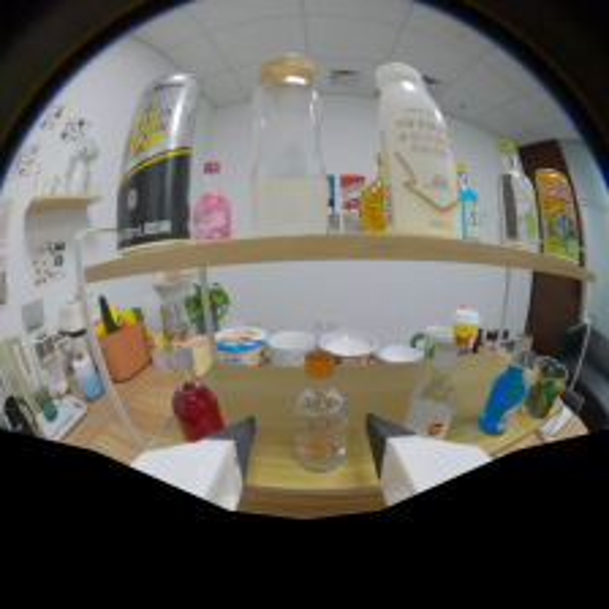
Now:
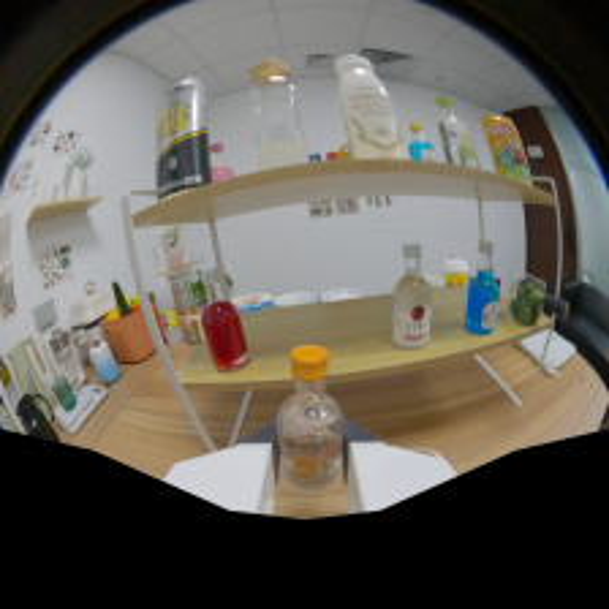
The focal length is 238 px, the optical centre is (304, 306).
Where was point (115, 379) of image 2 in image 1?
[97, 395]
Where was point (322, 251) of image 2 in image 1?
[325, 278]
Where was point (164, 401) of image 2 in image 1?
[142, 434]
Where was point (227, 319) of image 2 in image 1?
[201, 409]
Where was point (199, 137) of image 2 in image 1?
[177, 159]
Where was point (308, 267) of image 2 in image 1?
[309, 293]
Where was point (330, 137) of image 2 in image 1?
[346, 160]
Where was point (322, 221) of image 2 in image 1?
hidden
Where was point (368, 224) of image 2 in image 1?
hidden
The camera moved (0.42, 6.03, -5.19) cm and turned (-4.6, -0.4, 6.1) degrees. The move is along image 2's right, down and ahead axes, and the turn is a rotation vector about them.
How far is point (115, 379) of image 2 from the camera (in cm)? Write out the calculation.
In image 1: (97, 395)
Lens distortion: too large to triangulate
Depth ≈ 47.7 cm
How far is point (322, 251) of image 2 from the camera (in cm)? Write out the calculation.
In image 1: (325, 278)
Lens distortion: small
Corrected for the turn = (325, 278) rotated by (4.6, 0.4, -6.1) degrees = (323, 256)
Disparity in y = 256 − 251 = 5 px, too small to triangulate
Depth ≈ 197.0 cm
